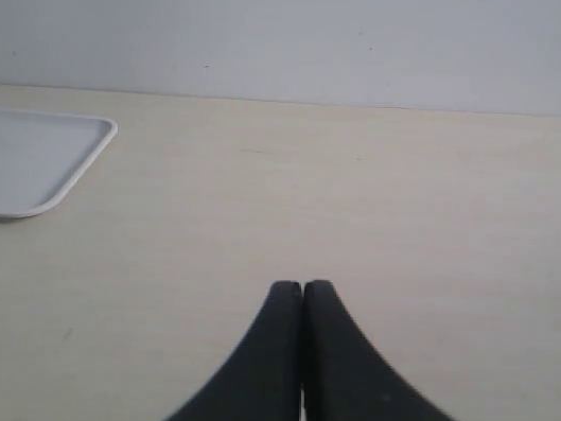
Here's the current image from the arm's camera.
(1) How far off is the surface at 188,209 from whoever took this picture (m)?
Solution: 0.483 m.
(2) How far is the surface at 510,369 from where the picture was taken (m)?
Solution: 0.352 m.
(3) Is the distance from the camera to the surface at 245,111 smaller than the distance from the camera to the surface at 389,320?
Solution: No.
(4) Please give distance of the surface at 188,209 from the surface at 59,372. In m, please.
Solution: 0.181 m.
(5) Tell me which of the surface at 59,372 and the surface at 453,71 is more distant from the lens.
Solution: The surface at 453,71.
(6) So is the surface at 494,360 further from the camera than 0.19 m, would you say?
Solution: Yes.
